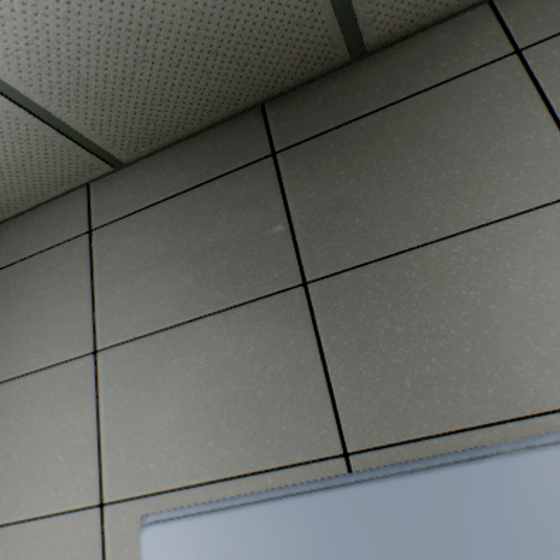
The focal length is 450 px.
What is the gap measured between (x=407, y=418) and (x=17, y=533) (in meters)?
1.35

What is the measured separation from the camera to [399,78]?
1.44m

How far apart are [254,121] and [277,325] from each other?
2.49 feet

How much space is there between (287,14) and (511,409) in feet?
4.00

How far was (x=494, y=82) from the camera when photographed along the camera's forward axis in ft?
4.33

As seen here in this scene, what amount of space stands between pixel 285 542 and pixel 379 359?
49 centimetres

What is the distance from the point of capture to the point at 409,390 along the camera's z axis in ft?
4.01

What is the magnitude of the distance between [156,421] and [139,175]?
3.05 feet

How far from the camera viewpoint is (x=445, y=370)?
3.93ft

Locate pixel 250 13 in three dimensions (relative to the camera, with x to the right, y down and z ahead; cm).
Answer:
(-8, -77, 124)

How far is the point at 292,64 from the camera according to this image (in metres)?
1.45

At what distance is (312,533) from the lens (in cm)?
105

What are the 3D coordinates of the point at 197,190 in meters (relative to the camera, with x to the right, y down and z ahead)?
(-0.30, -0.33, 1.65)

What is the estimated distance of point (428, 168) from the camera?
134 centimetres

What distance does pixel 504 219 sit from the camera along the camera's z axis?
123 centimetres

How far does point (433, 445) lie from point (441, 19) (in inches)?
50.4

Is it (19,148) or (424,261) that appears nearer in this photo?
(424,261)

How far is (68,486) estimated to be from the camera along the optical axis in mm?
1554

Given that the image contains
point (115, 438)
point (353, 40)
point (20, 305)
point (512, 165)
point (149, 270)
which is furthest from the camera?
point (20, 305)

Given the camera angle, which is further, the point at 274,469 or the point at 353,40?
the point at 353,40

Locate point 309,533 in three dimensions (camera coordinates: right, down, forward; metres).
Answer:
(0.07, 0.56, 1.06)

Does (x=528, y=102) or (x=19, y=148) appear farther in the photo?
(x=19, y=148)

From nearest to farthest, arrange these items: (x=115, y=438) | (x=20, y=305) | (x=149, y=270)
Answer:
1. (x=115, y=438)
2. (x=149, y=270)
3. (x=20, y=305)
